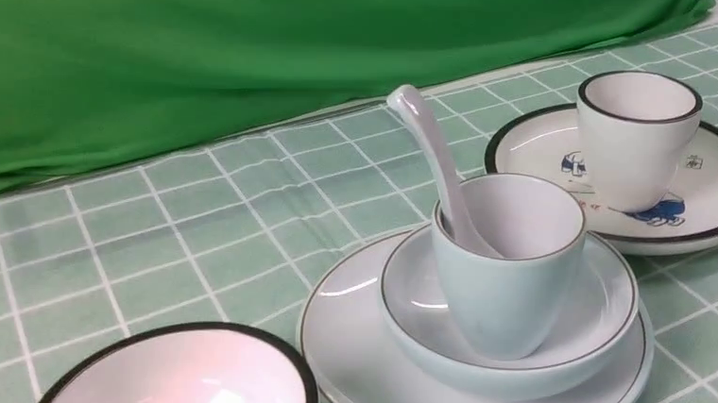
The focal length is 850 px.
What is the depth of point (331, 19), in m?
0.670
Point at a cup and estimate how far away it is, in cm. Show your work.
Location: (640, 107)
Edges: (640, 72), (640, 210)
Span in the image = 210 - 72 = 138 px
Real span ~ 9.2 cm
Distance from the camera = focal length * real span / span in the image = 850 * 9.2 / 138 = 56.7 cm
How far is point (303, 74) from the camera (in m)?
0.666
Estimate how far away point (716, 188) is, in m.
0.584
